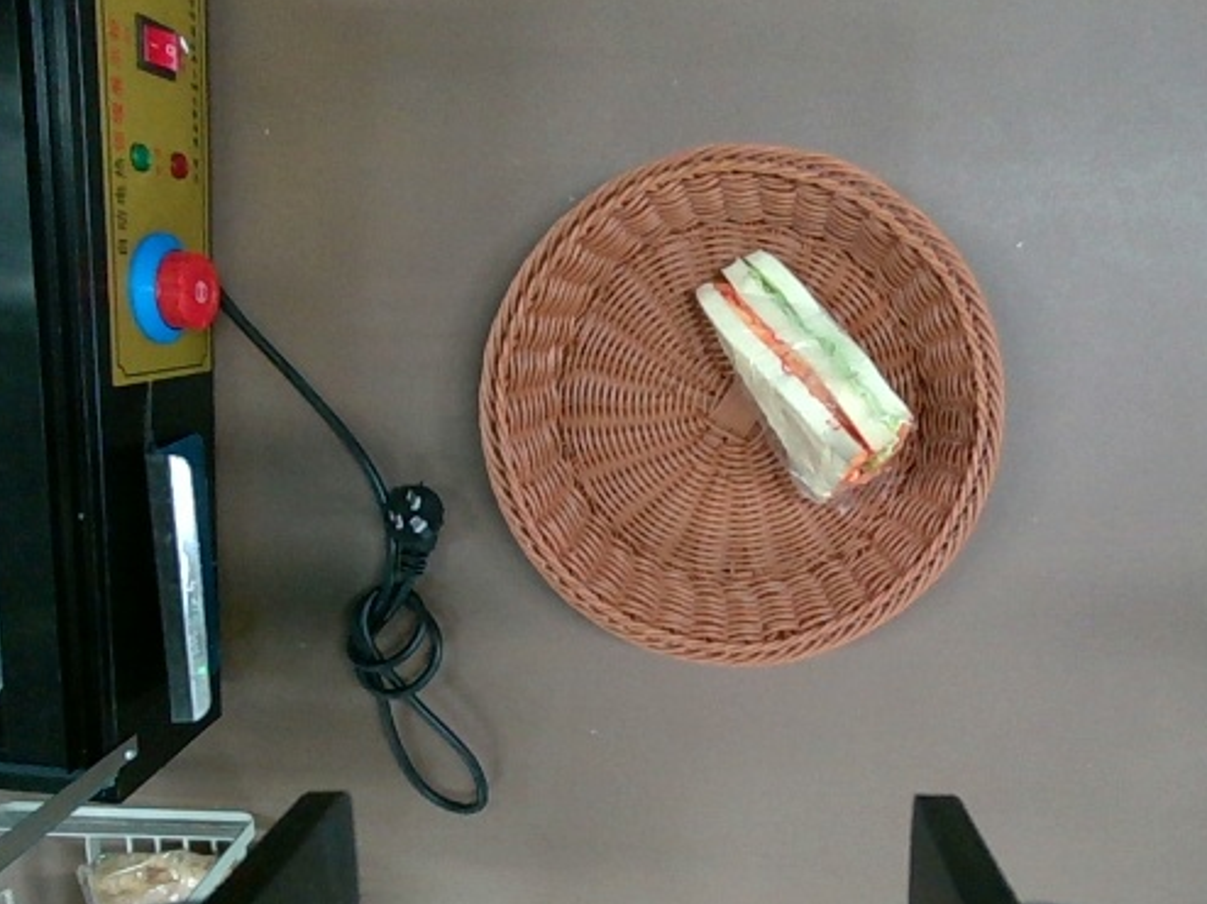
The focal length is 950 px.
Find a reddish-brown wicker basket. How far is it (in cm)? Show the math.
Location: (646, 494)
Endpoints: (482, 404), (1002, 404)
Span in pixels = 1002 − 482 = 520 px
Real span ≈ 29.1 cm
Distance = focal length × real span / span in pixels = 950 × 29.1 / 520 = 53.2 cm
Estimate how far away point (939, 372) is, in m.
0.55
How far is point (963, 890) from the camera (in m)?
0.12
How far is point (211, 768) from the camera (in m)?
0.64
